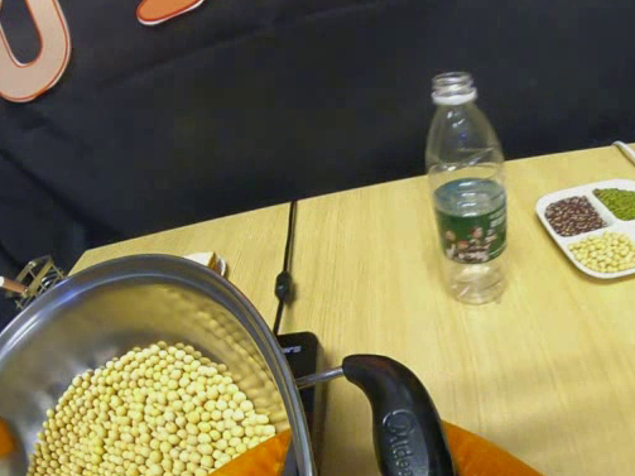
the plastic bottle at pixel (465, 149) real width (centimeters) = 5
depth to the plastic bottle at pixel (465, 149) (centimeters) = 26
